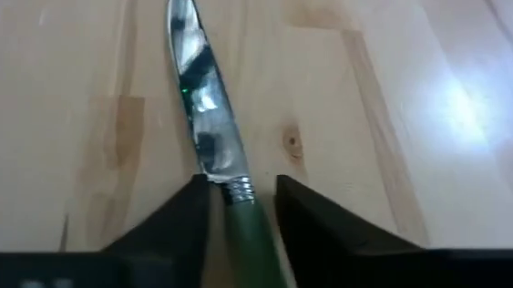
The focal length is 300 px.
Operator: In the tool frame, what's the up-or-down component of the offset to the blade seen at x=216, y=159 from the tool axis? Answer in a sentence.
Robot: In the tool frame, the up-or-down offset from the tool line to the blade seen at x=216, y=159 is 1.0 inches up.
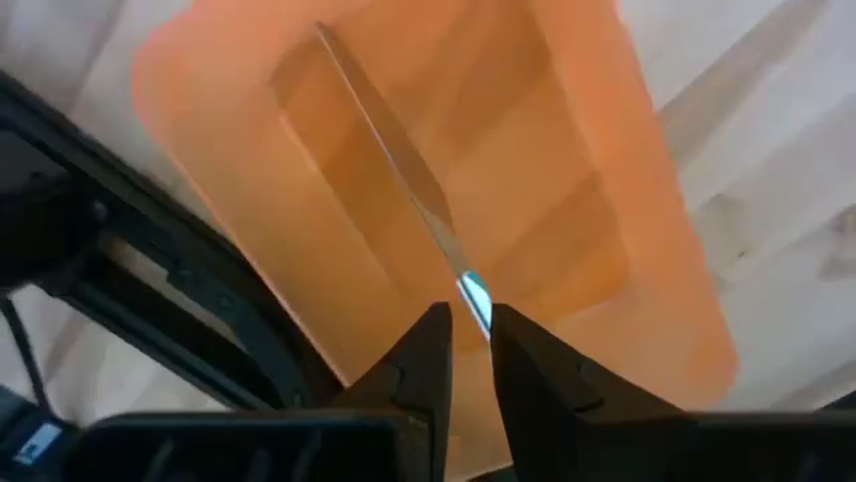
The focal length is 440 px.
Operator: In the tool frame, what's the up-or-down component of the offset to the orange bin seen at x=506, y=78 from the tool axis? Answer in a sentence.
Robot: In the tool frame, the up-or-down offset from the tool line to the orange bin seen at x=506, y=78 is 2.3 inches up.
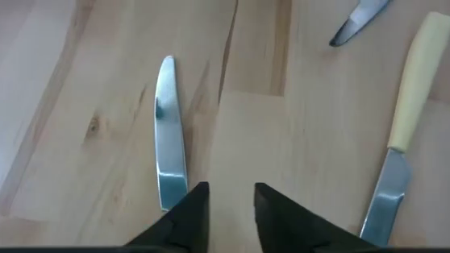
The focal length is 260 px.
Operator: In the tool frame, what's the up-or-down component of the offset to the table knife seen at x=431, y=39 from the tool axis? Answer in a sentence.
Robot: In the tool frame, the up-or-down offset from the tool line to the table knife seen at x=431, y=39 is 2.5 inches up.
